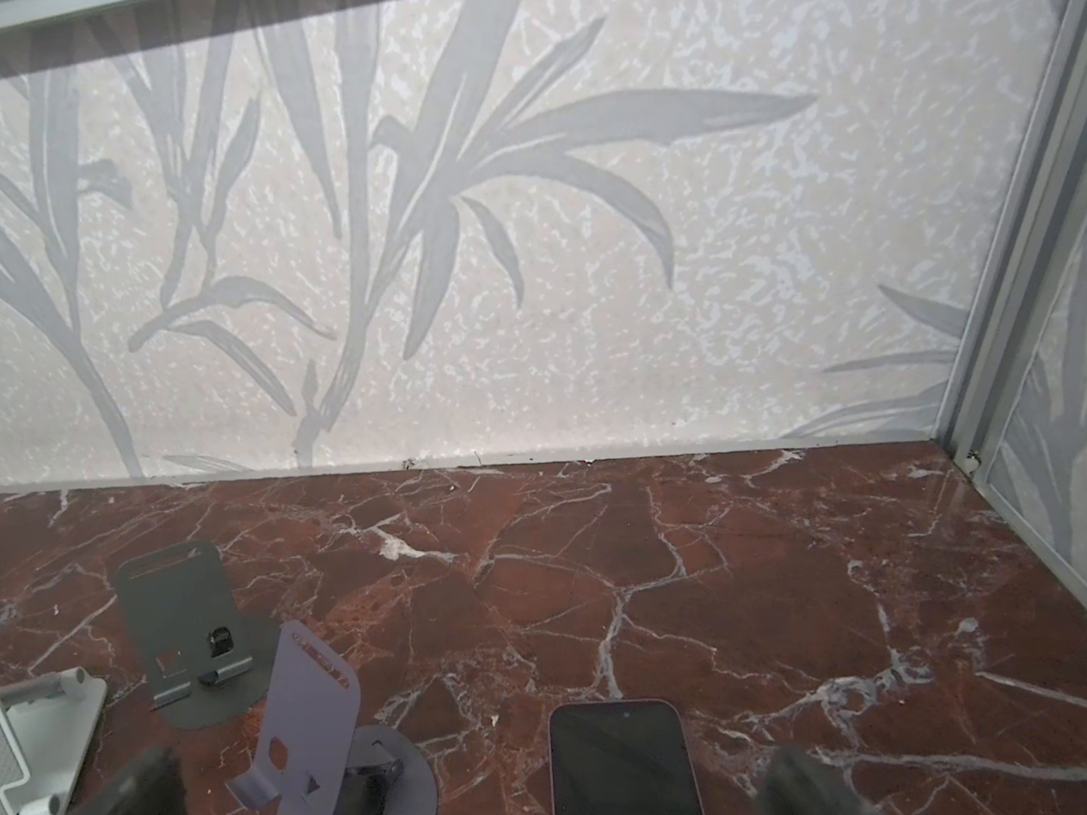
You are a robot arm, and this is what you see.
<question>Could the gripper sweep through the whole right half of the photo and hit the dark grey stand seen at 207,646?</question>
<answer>no</answer>
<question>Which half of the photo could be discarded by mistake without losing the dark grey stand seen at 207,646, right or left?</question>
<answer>right</answer>
